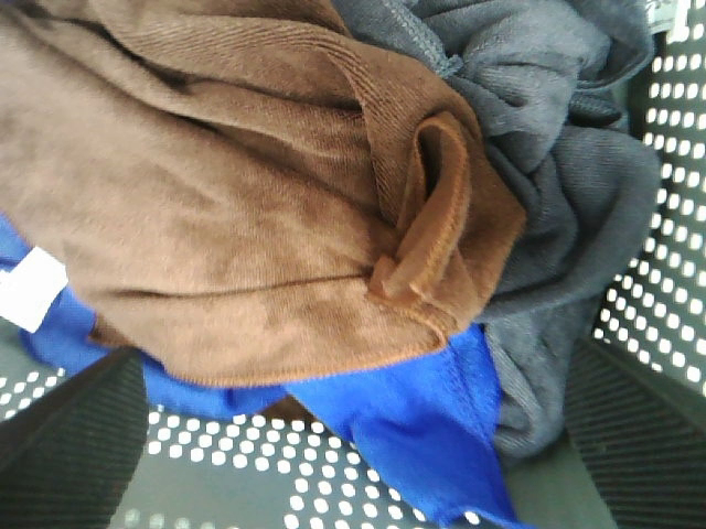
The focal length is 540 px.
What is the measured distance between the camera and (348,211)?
0.229m

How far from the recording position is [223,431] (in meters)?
0.266

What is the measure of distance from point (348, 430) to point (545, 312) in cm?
10.5

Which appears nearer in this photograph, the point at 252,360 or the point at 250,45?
the point at 250,45

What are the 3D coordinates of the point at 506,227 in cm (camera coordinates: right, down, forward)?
(6.1, -0.5, 21.3)

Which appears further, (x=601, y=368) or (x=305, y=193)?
(x=305, y=193)

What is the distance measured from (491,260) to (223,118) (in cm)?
11.7

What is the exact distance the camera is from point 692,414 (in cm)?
8.5

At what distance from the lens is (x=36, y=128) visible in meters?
0.229

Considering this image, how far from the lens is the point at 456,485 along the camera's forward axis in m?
0.220

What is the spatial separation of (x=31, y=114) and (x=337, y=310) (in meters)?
0.150

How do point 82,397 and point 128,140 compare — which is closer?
point 82,397

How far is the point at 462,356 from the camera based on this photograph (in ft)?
0.805

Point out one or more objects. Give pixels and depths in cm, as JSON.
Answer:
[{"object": "towel", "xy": [244, 211], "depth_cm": 21.8}, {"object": "dark grey cloth", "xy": [563, 220], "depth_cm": 21.2}, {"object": "blue cloth", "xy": [408, 419], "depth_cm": 24.6}]

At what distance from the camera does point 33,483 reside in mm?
81

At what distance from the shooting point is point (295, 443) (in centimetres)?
26.3

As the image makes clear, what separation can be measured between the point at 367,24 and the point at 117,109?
0.327ft

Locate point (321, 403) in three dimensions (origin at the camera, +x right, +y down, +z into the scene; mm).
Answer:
(-13, 74, 247)
